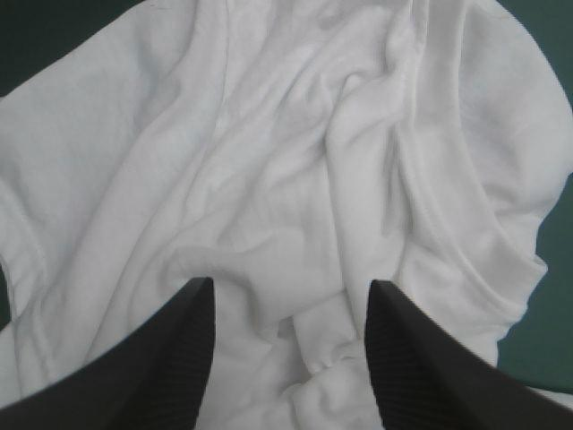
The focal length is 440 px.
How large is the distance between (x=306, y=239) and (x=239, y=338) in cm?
5.1

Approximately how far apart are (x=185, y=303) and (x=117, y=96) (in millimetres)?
150

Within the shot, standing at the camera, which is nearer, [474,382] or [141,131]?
[474,382]

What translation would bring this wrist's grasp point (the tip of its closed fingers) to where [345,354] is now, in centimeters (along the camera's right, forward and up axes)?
(2.1, 4.6, -2.9)

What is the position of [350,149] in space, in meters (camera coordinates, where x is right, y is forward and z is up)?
(0.027, 0.184, 0.019)

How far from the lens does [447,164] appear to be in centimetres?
17.6

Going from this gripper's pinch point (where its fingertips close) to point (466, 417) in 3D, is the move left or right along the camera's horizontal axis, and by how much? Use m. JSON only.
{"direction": "right", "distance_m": 0.024}

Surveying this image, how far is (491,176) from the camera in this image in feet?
0.583

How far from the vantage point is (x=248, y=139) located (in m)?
0.207

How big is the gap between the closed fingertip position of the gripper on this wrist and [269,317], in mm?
59

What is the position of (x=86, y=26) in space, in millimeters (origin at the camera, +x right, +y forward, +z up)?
(-100, 223, 84)

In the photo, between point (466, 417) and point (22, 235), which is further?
point (22, 235)

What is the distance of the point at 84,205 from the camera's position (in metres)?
0.215

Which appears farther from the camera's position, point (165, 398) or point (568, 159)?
point (568, 159)

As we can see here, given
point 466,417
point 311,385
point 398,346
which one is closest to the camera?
point 466,417

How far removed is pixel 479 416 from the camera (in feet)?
0.207

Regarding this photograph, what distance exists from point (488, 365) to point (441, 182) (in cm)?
10.4

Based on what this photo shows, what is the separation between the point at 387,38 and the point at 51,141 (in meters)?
0.167

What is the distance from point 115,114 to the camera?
21.7cm

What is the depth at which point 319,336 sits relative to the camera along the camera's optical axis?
0.173 meters

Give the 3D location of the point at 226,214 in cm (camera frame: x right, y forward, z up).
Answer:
(-2.7, 20.4, -0.9)

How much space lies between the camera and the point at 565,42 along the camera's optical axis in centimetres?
19.6

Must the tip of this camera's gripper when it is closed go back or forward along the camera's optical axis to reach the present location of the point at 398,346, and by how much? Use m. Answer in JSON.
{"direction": "back", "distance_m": 0.029}

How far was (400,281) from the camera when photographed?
17.8 cm

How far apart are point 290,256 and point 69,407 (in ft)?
0.419

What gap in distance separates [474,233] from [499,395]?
0.382 ft

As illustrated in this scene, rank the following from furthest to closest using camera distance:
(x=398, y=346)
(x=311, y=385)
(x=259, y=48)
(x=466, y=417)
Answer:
(x=259, y=48) > (x=311, y=385) > (x=398, y=346) > (x=466, y=417)
